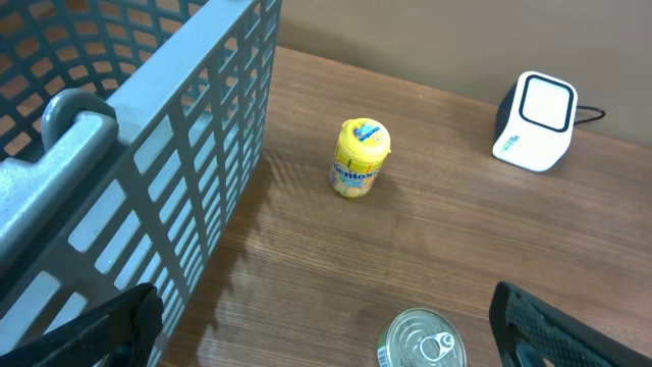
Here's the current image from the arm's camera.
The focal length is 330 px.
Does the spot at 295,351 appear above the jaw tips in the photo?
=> No.
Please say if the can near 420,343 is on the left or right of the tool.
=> Right.
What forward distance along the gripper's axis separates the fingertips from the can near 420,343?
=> Around 13.6 centimeters.
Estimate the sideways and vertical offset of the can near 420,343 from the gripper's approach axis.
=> 8.7 centimeters to the right; 19.1 centimeters down.
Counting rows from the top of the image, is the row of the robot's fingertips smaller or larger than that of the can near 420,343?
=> Smaller.
